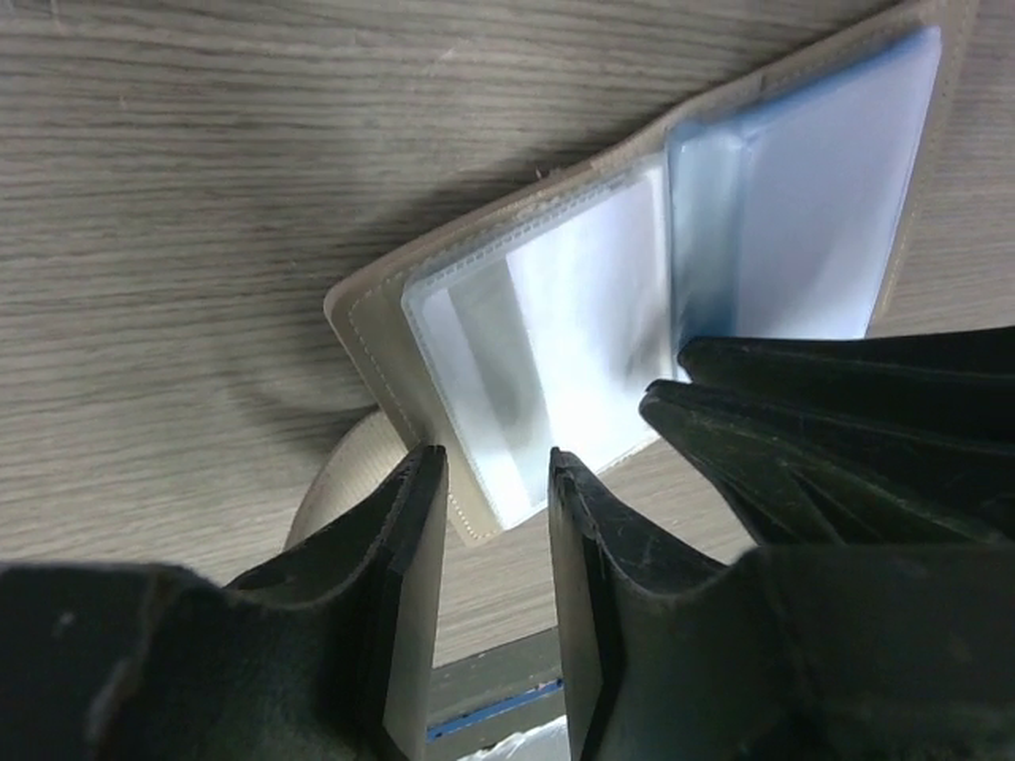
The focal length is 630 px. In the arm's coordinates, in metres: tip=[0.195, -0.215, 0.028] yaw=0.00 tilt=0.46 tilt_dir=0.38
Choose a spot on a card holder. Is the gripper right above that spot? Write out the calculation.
Card holder: pixel (509, 336)
Spot straight below the gripper: (488, 449)
Gap right in the picture ≈ 0.006 m
Gap up in the picture ≈ 0.032 m
Picture right, in the arm's axes = (cos(yaw), sin(yaw)) = (cos(0.00), sin(0.00)) = (1.000, 0.000)
Picture up, in the arm's axes = (-sin(yaw), cos(yaw)) = (0.000, 1.000)
Move = gap right * picture right + gap up * picture up = 0.006 * (1.000, 0.000) + 0.032 * (0.000, 1.000) = (0.006, 0.032) m
New position = tip + move = (0.195, -0.215) + (0.006, 0.032) = (0.201, -0.183) m
Length of the move = sqrt(0.006^2 + 0.032^2) = 0.033 m
Lined up (within 0.02 m)? 0.033 >= 0.02, so no
